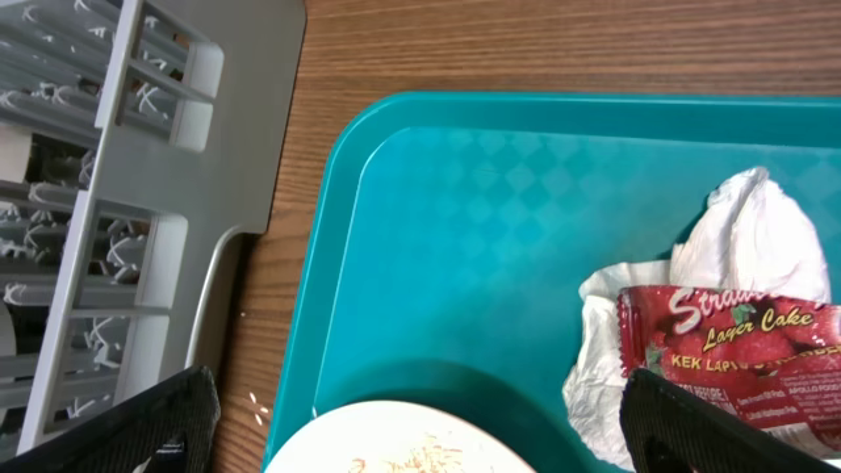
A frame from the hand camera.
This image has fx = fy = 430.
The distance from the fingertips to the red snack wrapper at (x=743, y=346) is 11.8 cm.
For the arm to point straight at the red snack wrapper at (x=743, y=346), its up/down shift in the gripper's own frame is 2.1 cm down.
